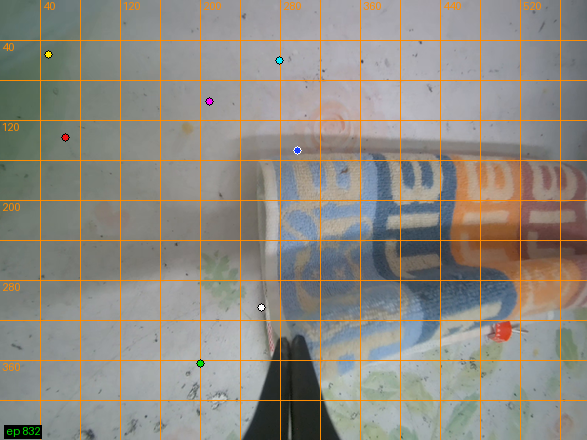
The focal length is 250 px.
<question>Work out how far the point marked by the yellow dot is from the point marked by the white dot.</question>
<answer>16.4cm</answer>
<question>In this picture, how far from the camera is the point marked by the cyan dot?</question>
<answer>14.7cm</answer>
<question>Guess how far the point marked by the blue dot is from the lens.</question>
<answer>15.5cm</answer>
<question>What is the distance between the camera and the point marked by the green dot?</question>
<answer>14.8cm</answer>
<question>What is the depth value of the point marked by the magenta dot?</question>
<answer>13.8cm</answer>
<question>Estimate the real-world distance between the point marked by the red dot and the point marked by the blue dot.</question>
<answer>12.0cm</answer>
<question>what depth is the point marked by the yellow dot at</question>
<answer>11.5cm</answer>
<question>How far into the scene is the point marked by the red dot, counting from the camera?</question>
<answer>12.0cm</answer>
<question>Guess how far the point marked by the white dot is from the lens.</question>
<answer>15.6cm</answer>
